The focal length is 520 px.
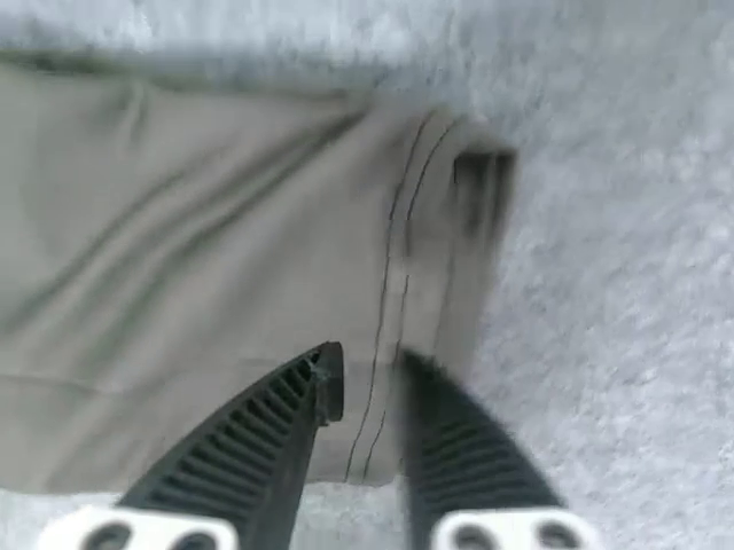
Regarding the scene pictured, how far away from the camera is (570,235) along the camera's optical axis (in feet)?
0.604

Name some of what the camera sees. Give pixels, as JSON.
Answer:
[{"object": "olive shirt", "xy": [208, 253]}]

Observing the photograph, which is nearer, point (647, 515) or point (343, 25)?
point (343, 25)

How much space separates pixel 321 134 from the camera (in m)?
0.155

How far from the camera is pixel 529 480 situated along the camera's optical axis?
0.086m

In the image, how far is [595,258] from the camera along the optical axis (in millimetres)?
187

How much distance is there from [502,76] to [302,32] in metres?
0.064

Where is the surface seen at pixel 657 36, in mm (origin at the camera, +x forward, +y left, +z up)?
(159, -86, 74)

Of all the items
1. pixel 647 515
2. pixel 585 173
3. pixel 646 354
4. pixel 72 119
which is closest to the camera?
pixel 72 119

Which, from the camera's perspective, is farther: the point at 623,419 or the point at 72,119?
the point at 623,419

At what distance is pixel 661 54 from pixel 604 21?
2.1 centimetres

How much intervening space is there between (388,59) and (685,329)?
148 mm

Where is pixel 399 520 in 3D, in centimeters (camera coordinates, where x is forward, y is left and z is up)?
(24.1, -1.0, -11.4)

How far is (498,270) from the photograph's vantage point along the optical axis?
19.0cm

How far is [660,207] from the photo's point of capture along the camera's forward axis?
17.9cm

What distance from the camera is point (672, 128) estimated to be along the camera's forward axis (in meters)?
0.169

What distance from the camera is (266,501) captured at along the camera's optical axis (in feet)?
0.274

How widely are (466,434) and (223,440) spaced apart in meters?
0.045
